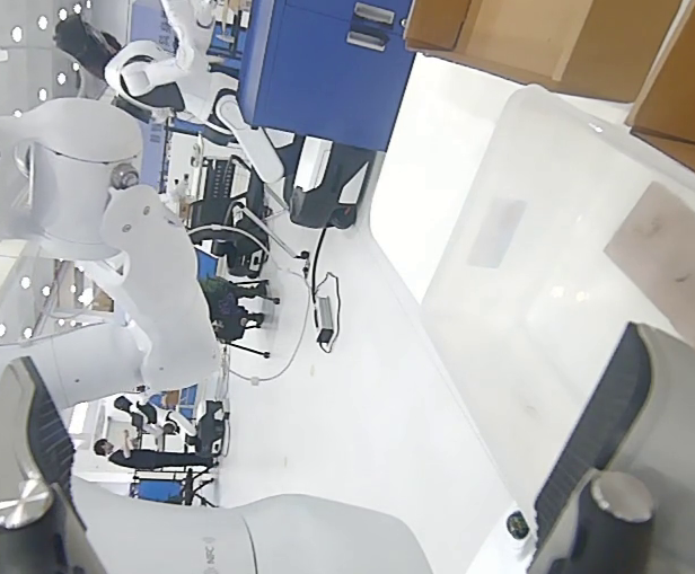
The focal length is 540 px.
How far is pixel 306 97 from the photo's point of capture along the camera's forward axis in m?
1.455

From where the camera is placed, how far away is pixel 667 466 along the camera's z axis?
0.084 m

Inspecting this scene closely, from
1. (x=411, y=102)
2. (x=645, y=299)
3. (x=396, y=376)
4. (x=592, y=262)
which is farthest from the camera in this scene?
(x=396, y=376)

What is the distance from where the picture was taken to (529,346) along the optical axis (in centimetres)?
47.2

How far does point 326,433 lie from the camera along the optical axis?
2496 mm

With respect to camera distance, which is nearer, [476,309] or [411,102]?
[476,309]

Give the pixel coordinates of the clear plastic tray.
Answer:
(516, 205)

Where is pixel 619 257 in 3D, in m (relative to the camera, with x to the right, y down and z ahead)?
(0.195, -0.021, 0.403)

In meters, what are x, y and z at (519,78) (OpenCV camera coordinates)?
(0.138, -0.164, 0.451)

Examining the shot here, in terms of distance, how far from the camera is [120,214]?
1.205 feet

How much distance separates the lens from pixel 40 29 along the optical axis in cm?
669.0

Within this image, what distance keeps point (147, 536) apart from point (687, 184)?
1.543ft

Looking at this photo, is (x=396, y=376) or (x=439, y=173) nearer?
(x=439, y=173)

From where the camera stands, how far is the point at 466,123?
2.007 ft

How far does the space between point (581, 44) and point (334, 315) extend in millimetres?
2272

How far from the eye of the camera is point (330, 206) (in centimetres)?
233.5

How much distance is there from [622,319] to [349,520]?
311 millimetres

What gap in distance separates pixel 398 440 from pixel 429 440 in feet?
0.630
